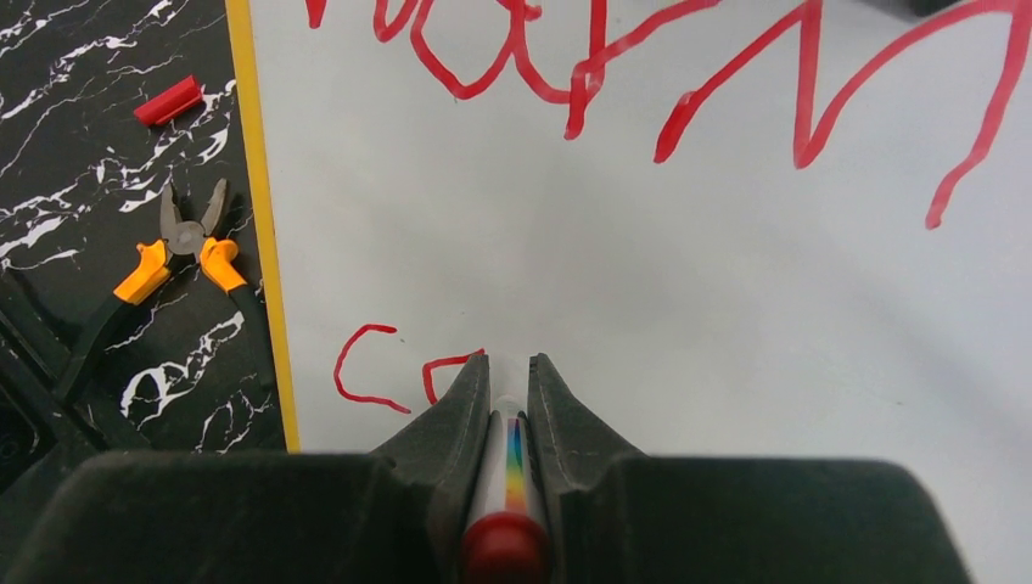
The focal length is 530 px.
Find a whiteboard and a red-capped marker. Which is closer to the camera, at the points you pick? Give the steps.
Whiteboard: pixel (757, 315), depth ≈ 14.1 cm
Red-capped marker: pixel (180, 96), depth ≈ 32.8 cm
Compare the depths: 14.1 < 32.8
Closer to the camera: whiteboard
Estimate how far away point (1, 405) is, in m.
0.271
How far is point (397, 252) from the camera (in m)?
0.159
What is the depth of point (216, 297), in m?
0.293
